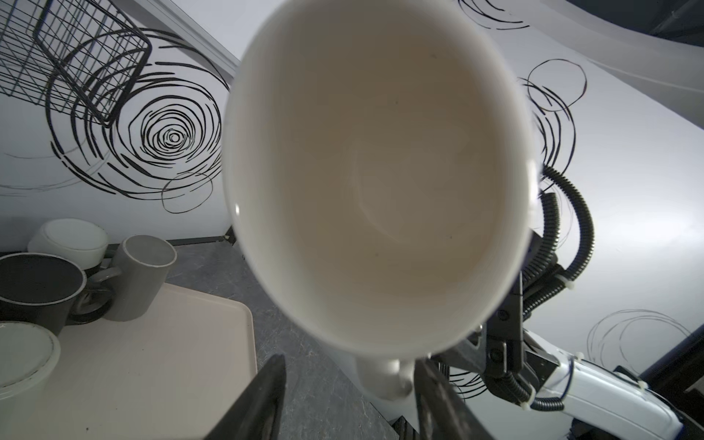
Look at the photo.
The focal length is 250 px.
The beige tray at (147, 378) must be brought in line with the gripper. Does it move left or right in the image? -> Right.
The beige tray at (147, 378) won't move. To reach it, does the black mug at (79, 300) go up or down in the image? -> Down.
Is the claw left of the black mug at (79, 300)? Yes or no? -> No.
